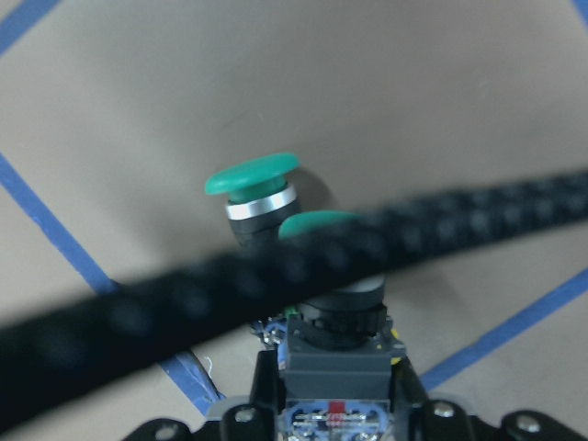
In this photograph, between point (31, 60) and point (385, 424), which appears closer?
point (385, 424)

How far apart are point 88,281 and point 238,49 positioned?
13.1 cm

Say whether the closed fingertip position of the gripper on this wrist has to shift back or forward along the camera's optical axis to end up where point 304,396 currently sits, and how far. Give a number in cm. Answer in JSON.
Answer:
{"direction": "back", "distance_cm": 2.0}

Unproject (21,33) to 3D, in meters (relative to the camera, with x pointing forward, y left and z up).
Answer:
(0.185, 0.120, 0.082)

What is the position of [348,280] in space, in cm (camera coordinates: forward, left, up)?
(15.9, -2.0, -2.2)

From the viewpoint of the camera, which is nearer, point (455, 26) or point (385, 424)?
point (385, 424)

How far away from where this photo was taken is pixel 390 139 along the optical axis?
0.192 meters

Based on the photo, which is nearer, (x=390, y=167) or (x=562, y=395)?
(x=390, y=167)

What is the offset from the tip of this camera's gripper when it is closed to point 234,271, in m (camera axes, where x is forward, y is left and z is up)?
(0.010, 0.037, 0.038)

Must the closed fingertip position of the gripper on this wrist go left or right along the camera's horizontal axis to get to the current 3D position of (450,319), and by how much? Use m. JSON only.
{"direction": "right", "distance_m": 0.063}

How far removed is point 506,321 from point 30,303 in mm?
235

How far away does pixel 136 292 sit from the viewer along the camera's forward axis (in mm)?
165

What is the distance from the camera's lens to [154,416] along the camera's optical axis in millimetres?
222

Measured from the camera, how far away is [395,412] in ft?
0.456

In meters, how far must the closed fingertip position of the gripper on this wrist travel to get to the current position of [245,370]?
0.070

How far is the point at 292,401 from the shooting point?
0.462ft

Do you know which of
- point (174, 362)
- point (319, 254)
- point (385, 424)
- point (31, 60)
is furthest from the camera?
point (174, 362)

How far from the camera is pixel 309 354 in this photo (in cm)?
13.9

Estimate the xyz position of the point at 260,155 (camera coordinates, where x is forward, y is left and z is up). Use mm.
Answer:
(194, 16, 30)

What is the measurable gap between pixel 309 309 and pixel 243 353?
0.081 m

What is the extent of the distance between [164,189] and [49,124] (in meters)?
0.059

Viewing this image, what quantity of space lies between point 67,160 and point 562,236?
233mm

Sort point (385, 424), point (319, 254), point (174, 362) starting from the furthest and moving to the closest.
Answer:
1. point (174, 362)
2. point (319, 254)
3. point (385, 424)

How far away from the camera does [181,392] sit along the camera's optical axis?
219 mm

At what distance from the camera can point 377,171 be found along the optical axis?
0.195m

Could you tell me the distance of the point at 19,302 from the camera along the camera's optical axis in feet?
0.692

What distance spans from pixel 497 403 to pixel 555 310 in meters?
0.056
